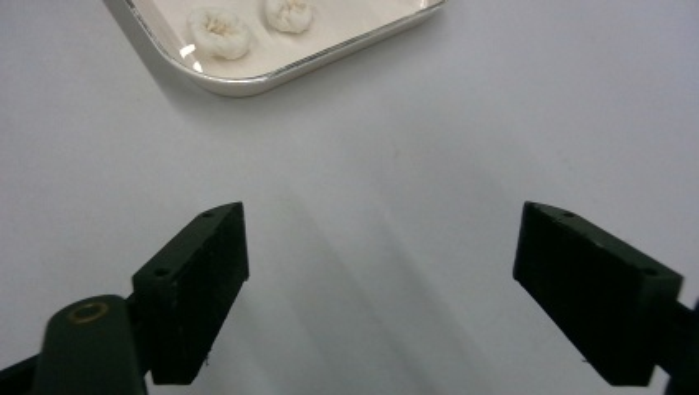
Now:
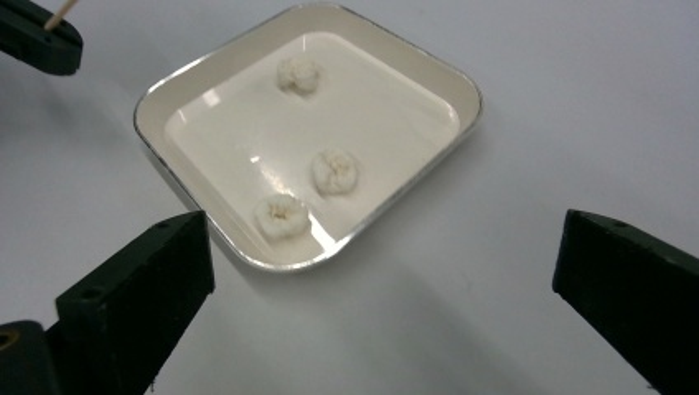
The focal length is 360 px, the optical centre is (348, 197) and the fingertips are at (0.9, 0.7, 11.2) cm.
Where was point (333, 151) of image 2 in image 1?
out of view
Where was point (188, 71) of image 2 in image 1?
out of view
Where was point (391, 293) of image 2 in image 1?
[320, 141]
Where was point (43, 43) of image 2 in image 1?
out of view
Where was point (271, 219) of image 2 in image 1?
[206, 32]
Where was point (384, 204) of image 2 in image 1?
[334, 48]
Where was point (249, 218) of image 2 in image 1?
[180, 27]
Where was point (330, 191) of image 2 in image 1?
[278, 28]
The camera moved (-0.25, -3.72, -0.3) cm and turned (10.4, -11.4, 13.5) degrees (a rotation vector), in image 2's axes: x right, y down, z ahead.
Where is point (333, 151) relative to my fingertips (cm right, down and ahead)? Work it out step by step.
In image 1: out of view, so can't triangulate
Depth by eye ≈ 18.1 cm
Right of the camera = (x - centre x) × depth / focal length = (333 - 348) × 18.1 / 360 = -0.8 cm
Down from the camera = (y - centre y) × depth / focal length = (151 - 197) × 18.1 / 360 = -2.3 cm
From the fingertips = (right, down, depth) - fingertips = (-0.8, -2.3, 18.1) - (0.9, 0.7, 11.2) = (-1.7, -3.0, 6.9) cm
Between the fingers? no
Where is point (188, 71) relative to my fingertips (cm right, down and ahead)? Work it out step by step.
In image 1: out of view, so can't triangulate
Depth by eye ≈ 21.2 cm
Right of the camera = (x - centre x) × depth / focal length = (188 - 348) × 21.2 / 360 = -9.4 cm
Down from the camera = (y - centre y) × depth / focal length = (71 - 197) × 21.2 / 360 = -7.4 cm
From the fingertips = (right, down, depth) - fingertips = (-9.4, -7.4, 21.2) - (0.9, 0.7, 11.2) = (-10.3, -8.1, 10.0) cm
Between the fingers? no
